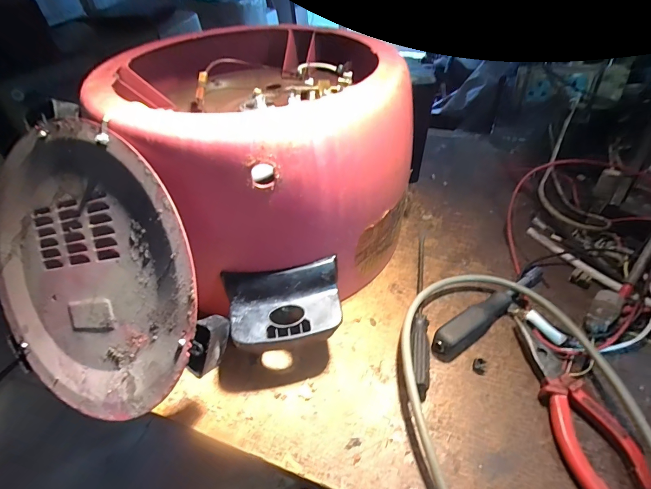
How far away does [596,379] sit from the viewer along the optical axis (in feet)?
1.021

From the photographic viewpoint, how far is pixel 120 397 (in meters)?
0.301

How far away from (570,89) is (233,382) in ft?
1.886

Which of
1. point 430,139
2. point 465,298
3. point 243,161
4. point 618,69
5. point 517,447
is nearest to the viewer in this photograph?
point 243,161

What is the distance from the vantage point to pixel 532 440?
28.1cm

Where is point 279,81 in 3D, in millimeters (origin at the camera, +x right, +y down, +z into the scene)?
(-59, -209, 444)

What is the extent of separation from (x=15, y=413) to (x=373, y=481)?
1.431 metres

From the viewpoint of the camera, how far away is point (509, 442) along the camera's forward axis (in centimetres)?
28.1

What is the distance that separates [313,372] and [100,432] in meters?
1.086

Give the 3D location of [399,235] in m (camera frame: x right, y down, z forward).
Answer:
(0.098, -0.011, 0.462)

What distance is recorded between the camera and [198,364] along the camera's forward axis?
10.39 inches

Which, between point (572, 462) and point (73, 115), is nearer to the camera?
point (572, 462)

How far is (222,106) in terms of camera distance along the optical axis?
0.396 m

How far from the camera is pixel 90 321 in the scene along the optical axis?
0.307 m

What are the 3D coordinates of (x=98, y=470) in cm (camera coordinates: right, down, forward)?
(-65.2, 64.8, 99.4)

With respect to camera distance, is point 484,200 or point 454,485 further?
point 484,200

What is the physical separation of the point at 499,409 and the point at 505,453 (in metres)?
0.035

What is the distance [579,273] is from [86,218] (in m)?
0.497

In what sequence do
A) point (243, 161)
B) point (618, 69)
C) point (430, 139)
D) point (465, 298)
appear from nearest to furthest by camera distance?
point (243, 161) < point (465, 298) < point (618, 69) < point (430, 139)

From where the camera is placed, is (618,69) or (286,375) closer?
(286,375)

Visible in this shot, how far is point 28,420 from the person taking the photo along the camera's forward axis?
1.128 m

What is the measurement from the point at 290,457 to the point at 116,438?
105.3 cm

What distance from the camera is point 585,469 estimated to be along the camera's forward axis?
0.256 meters
